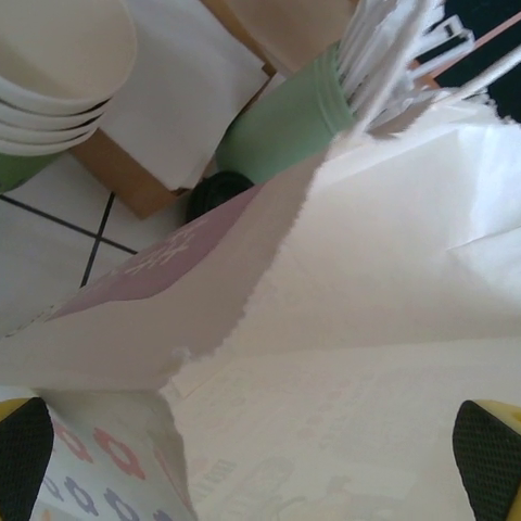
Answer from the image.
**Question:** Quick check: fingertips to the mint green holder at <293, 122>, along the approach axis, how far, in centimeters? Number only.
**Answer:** 30.2

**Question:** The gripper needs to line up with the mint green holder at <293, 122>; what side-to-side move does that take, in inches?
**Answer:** right: 1.4

